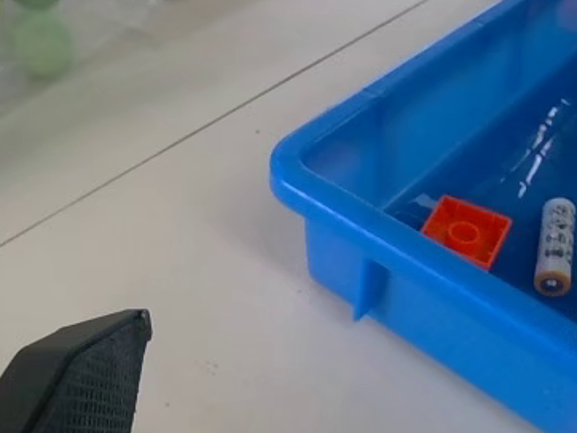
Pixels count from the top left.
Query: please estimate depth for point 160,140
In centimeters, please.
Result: roughly 30.3 cm
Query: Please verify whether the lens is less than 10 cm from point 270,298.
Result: nope
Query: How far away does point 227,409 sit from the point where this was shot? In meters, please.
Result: roughly 0.199 m
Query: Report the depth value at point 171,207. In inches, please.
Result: roughly 10.6 in
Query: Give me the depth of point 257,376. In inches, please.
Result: roughly 8.2 in
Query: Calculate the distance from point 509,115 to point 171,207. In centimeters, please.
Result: roughly 17.3 cm
